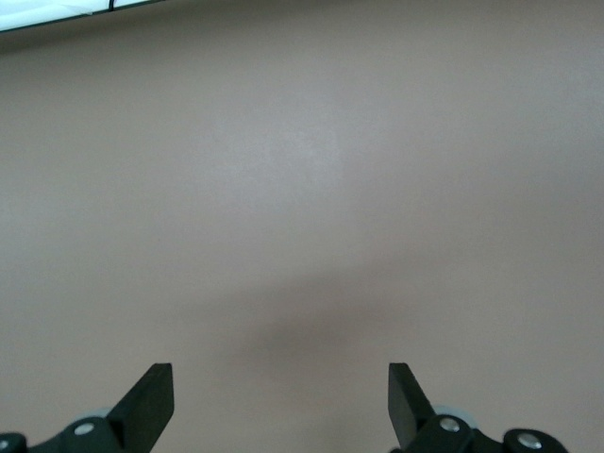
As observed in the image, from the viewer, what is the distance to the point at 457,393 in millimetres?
623

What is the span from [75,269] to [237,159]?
0.325 metres

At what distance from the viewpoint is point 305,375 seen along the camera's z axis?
0.618 m

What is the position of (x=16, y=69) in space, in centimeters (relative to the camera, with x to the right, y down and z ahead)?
(-45.4, -25.4, 57.2)

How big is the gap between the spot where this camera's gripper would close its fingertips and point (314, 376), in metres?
0.491

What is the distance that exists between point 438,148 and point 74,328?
672 millimetres

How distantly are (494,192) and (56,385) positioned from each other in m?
0.803

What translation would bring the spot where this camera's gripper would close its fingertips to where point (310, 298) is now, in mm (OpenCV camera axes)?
(20, 51, 444)

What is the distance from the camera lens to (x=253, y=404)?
0.620 m

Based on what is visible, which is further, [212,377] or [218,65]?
[212,377]

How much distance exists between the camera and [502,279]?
2.003 ft

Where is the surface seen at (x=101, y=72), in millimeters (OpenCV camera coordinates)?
(-322, -251, 574)

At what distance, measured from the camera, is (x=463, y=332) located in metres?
0.616

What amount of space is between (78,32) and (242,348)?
569mm

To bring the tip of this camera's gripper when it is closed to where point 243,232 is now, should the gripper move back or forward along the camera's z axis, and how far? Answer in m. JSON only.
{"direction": "forward", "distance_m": 0.434}

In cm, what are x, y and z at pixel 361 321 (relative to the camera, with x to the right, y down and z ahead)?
(9.5, 15.2, 61.2)

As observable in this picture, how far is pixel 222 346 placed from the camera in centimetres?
61.2

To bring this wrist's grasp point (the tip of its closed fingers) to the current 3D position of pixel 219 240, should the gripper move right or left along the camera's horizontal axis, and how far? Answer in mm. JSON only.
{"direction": "left", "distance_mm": 129}

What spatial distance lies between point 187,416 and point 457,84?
2.334ft

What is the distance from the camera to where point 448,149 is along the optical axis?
59.2cm

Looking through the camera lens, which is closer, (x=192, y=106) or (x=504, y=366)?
(x=192, y=106)

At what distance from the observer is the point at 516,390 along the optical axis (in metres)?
0.624

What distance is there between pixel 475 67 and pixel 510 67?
0.057m

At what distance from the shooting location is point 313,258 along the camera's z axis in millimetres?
603

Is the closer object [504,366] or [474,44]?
[474,44]
